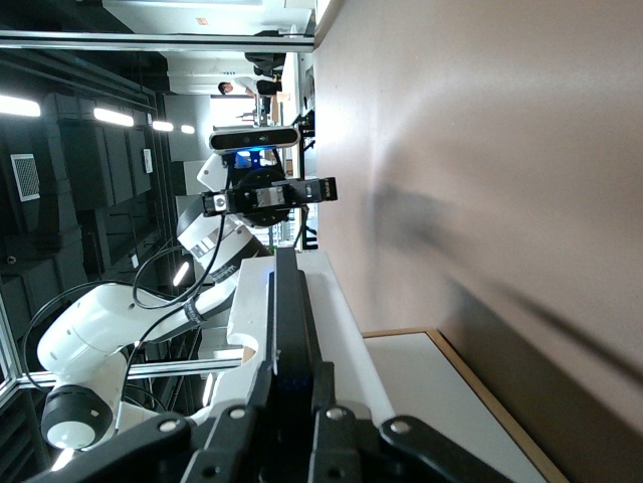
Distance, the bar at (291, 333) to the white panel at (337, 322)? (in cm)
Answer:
Around 6.0cm
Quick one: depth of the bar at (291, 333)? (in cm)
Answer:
Around 16.2cm
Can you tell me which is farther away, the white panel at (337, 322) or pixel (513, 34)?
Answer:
Pixel (513, 34)
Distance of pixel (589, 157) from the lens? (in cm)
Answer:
Around 21.1cm
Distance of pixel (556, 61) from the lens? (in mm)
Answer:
Around 228mm
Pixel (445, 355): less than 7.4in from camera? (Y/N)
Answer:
N
